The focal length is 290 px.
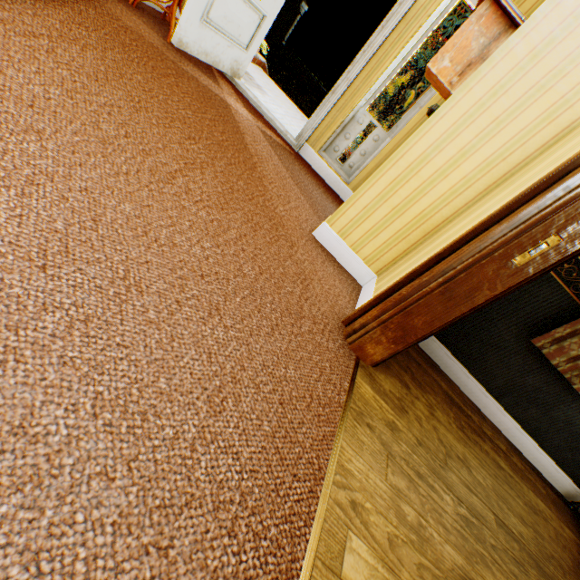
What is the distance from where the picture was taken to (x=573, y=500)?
2807mm

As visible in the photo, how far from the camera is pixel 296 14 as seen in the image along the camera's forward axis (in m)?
13.4

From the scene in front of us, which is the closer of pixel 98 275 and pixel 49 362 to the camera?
pixel 49 362

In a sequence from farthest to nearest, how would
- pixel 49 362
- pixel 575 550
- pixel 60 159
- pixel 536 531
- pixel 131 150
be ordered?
pixel 575 550, pixel 536 531, pixel 131 150, pixel 60 159, pixel 49 362

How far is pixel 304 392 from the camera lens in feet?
4.57

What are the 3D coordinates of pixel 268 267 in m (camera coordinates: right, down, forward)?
(-0.13, -0.14, 1.83)

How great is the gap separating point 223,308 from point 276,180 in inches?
72.8

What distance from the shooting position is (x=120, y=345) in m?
0.97

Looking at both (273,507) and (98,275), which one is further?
(98,275)

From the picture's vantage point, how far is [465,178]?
205 centimetres

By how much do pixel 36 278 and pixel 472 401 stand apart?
3.30 metres

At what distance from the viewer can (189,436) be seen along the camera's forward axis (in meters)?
0.94

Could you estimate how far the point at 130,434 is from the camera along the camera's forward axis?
843 millimetres

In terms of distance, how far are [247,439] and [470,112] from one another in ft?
7.61

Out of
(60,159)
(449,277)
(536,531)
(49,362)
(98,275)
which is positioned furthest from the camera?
(536,531)

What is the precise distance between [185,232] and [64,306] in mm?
704

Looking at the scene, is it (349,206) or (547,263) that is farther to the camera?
(349,206)

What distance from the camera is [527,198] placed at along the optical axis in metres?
1.37

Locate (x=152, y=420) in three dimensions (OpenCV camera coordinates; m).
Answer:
(-0.43, 0.41, 0.90)

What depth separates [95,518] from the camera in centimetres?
70

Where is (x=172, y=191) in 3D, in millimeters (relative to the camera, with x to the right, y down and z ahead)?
(-666, -558, 1645)

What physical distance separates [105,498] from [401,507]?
127cm

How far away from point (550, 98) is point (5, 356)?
2840 millimetres
